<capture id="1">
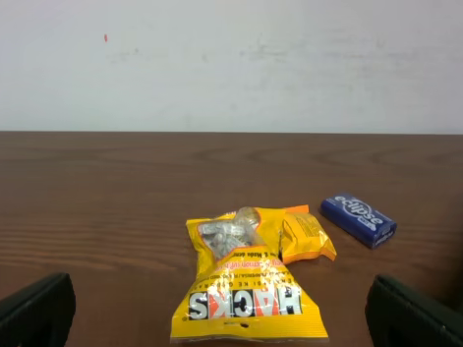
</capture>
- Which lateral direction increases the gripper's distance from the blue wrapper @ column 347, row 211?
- Left
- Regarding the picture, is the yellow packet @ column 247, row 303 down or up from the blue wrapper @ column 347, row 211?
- Down
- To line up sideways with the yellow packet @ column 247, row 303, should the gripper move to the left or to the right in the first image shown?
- Right
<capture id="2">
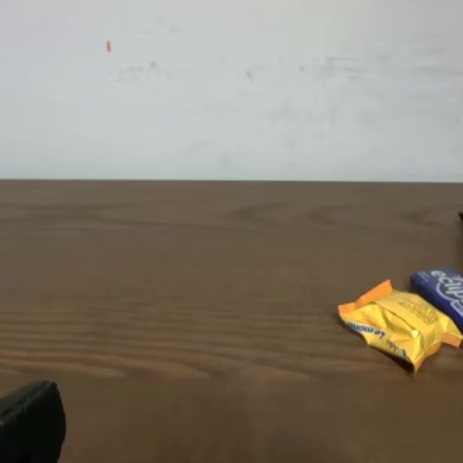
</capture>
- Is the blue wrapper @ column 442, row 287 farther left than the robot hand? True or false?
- False
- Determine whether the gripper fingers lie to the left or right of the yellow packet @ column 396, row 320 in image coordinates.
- Left
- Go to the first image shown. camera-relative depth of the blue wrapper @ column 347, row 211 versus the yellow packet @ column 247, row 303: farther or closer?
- Farther
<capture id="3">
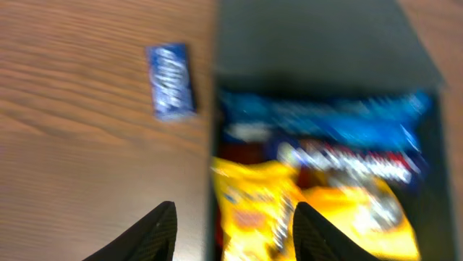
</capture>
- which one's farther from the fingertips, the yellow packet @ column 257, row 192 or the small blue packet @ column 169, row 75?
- The small blue packet
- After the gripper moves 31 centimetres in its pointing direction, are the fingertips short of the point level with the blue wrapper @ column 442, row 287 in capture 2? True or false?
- False
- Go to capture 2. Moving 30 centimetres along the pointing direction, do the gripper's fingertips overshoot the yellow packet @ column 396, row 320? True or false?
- True
